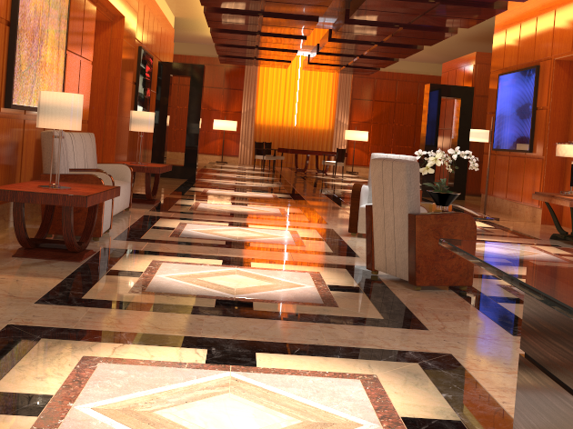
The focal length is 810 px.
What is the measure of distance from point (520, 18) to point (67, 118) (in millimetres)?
10582

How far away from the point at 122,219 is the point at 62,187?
292 cm

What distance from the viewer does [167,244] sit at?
745 centimetres

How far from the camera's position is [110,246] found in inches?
276

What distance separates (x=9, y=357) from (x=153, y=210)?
6807 mm

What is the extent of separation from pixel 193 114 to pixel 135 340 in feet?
44.5

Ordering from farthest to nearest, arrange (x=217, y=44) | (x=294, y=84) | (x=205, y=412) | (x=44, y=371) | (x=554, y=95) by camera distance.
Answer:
(x=294, y=84) → (x=217, y=44) → (x=554, y=95) → (x=44, y=371) → (x=205, y=412)

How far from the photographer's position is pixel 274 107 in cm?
2871

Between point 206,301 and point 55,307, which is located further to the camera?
point 206,301

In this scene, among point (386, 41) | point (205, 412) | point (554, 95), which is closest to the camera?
point (205, 412)

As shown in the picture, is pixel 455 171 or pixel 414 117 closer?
pixel 455 171

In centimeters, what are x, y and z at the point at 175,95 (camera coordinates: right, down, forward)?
(-396, -425, 2860)

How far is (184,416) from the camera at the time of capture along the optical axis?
3.04m

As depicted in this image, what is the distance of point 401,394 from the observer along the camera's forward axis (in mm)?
3520

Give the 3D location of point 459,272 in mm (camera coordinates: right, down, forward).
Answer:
(1309, 433, 6148)

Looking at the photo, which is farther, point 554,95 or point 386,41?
point 386,41

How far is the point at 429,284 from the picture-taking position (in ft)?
19.8

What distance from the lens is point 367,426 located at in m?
3.10

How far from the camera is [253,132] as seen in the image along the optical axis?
94.2ft

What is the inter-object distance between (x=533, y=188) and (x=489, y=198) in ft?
7.97

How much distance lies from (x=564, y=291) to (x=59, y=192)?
15.0ft

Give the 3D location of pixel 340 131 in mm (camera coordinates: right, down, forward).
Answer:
(1947, -2997, 28874)

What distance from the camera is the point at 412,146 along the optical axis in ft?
95.9
